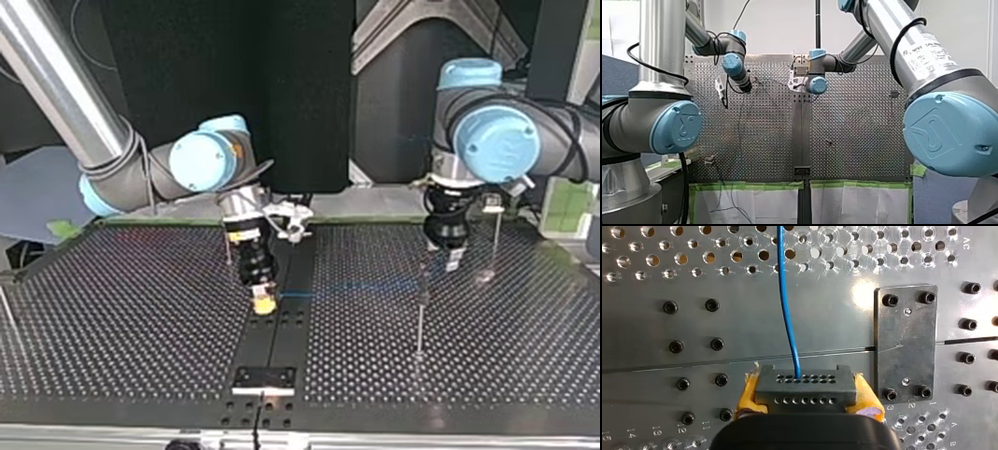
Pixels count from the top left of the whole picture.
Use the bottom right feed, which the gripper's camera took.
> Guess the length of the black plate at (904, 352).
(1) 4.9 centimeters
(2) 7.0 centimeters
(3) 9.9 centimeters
3
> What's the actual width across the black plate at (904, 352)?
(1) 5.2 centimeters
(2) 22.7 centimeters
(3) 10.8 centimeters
1
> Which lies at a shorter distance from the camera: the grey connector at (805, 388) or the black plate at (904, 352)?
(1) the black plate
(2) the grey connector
2
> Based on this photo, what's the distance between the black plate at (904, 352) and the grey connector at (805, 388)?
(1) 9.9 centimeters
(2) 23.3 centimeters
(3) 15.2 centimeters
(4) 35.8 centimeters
3
